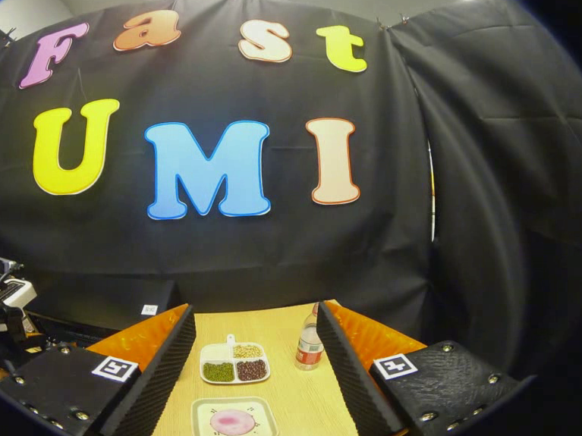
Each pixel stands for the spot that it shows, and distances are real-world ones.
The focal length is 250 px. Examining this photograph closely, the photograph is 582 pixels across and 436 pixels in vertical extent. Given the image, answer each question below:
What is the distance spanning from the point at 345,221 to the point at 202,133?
1.766 feet

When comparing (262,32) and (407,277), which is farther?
(407,277)

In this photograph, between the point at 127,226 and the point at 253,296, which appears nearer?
the point at 127,226

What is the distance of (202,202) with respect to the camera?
63.1 centimetres

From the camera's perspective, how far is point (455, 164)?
735mm

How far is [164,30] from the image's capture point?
1.596ft

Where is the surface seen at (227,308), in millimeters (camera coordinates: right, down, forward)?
(-192, 332, 707)

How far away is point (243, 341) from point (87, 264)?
533mm

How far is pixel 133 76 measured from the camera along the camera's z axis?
1.610ft

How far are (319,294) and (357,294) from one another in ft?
0.532

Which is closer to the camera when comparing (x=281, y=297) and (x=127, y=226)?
(x=127, y=226)

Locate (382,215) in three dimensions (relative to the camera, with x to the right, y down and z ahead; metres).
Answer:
(0.331, -0.006, 0.839)

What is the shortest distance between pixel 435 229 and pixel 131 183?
3.503 feet

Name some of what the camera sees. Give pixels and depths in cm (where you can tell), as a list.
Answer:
- small cream tray (202, 428)
- divided dish (234, 364): 45.4 cm

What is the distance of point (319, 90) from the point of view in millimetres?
701

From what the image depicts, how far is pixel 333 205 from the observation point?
2.527ft

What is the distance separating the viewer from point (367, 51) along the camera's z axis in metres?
0.755

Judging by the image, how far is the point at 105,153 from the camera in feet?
1.674
